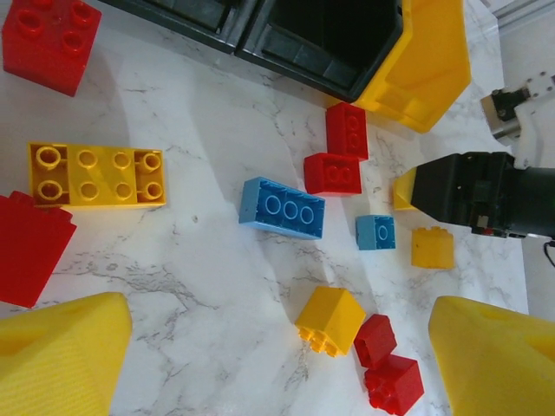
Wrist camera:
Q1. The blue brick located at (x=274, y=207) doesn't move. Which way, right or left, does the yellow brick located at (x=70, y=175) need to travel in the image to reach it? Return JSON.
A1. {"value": "right"}

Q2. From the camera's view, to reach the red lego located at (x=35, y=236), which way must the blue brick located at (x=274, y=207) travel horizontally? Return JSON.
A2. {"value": "left"}

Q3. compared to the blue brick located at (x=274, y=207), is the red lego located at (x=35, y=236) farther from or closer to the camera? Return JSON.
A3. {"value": "closer"}

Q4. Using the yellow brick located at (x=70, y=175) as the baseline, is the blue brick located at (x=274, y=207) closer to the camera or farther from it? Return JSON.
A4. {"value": "farther"}

